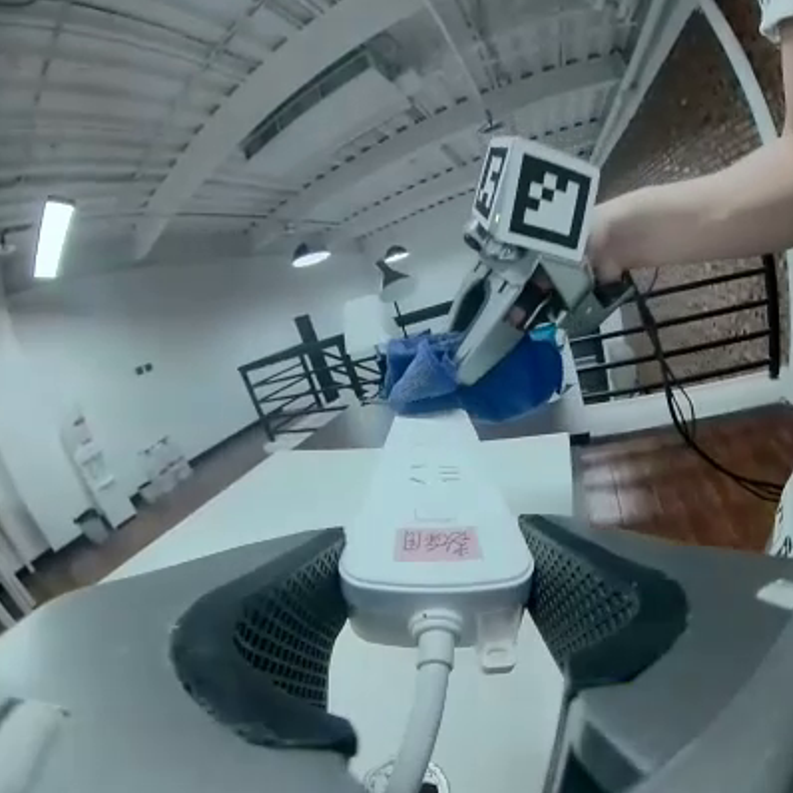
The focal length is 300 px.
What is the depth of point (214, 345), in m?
3.72
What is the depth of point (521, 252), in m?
0.20
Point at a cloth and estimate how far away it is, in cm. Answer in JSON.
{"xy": [421, 385], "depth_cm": 22.8}
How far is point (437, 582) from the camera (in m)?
0.07
